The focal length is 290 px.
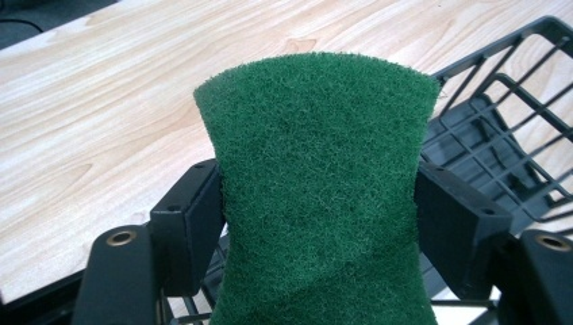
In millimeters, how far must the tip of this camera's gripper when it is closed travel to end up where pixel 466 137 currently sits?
157

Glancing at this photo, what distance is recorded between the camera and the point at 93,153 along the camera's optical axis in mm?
237

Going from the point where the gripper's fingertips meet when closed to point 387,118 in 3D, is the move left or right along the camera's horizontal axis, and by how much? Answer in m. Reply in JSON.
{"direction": "right", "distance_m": 0.018}

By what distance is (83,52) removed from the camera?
0.929ft

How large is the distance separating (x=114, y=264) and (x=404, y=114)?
0.079 metres

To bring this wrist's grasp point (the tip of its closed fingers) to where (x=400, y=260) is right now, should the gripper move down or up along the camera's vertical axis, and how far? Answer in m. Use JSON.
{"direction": "down", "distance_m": 0.020}

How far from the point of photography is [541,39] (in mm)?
287

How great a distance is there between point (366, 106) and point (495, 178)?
176 mm

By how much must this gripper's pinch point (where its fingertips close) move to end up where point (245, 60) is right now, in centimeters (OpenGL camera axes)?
(-4.9, 10.5, -16.5)

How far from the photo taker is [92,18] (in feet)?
0.992

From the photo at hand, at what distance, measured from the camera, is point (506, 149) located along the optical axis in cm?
20.5

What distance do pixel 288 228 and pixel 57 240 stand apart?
0.696ft

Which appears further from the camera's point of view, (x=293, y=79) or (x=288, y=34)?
(x=288, y=34)

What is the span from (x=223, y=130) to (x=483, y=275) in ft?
0.249

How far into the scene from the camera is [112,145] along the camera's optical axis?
24.0cm

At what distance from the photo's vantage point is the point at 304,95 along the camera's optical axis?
79mm

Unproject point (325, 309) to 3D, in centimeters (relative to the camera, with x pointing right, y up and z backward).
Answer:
(1.0, -4.0, -7.9)

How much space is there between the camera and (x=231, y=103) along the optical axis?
0.270ft

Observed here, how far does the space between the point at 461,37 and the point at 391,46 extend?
2.88 inches

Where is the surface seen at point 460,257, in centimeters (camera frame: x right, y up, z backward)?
(4.4, -2.4, -7.3)

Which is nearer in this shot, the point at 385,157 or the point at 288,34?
the point at 385,157

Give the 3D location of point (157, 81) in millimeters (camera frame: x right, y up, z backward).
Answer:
(-119, 74, -268)

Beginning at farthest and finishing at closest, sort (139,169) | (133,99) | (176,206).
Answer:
(133,99) → (139,169) → (176,206)

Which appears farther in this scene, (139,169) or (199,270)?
(139,169)

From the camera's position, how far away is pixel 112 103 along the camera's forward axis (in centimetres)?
25.8

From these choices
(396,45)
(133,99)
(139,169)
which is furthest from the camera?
(396,45)

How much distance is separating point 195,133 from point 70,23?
0.640 feet
